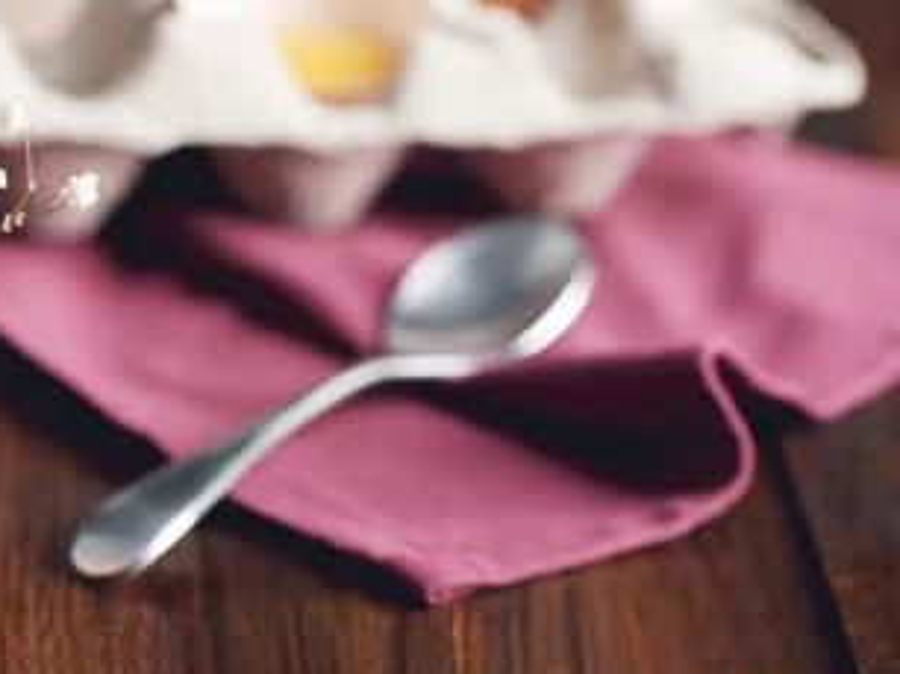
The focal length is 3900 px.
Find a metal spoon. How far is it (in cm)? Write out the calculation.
Location: (425, 342)
Endpoints: (77, 560), (583, 242)
Size in the image = √((583 - 77)² + (560 - 242)²) = 598 px
True size ≈ 10.5 cm
Distance = focal length × true size / size in the image = 3900 × 10.5 / 598 = 68.5 cm
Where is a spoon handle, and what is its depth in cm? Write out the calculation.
Location: (201, 481)
Endpoints: (75, 566), (392, 357)
Size in the image = √((392 - 75)² + (566 - 357)²) = 380 px
True size ≈ 6.0 cm
Distance = focal length × true size / size in the image = 3900 × 6.0 / 380 = 61.6 cm
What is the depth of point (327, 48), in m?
0.73
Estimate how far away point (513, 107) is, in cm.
70.0
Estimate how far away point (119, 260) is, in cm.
72.4
